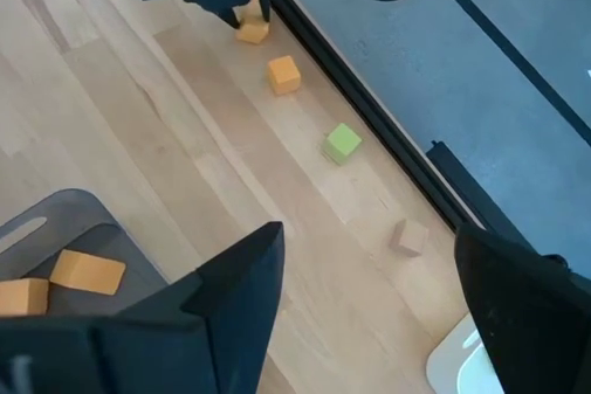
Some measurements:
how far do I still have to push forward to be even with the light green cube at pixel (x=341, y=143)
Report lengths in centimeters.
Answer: Around 31.6 centimeters
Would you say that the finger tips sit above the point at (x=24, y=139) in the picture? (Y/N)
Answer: N
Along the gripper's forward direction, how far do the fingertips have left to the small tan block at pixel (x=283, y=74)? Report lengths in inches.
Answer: Around 14.0 inches
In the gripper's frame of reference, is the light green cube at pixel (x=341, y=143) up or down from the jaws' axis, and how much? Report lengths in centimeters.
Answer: 5.0 centimeters down
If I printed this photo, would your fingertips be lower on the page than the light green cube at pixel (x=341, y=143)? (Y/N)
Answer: Y
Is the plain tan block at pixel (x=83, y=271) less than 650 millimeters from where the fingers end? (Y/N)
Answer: Y
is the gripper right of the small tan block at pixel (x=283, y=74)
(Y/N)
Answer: Y
